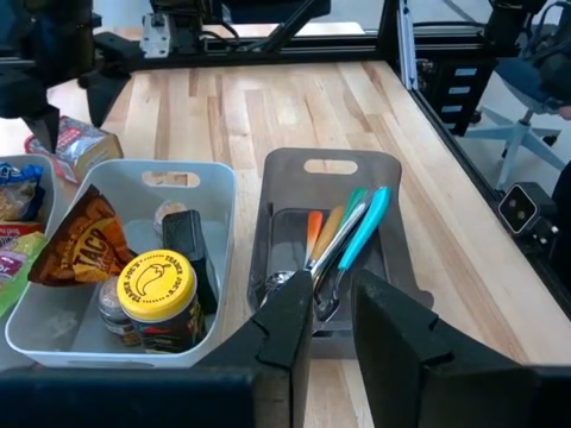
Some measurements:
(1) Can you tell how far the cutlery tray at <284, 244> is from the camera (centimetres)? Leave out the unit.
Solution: 40.4
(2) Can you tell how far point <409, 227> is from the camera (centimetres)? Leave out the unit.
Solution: 43.1
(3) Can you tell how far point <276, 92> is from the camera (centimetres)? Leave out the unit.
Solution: 62.5
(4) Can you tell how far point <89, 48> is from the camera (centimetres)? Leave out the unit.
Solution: 37.9
